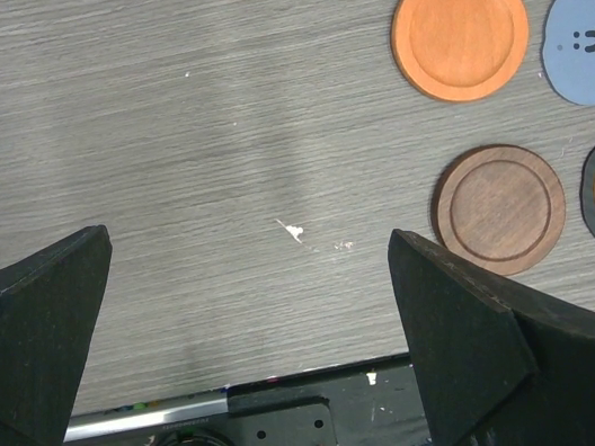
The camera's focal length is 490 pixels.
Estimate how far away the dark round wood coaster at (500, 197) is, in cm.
33.8
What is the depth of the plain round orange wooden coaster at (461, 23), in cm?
33.0
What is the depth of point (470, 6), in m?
0.318
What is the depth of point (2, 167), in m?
0.327
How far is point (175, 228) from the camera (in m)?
0.331
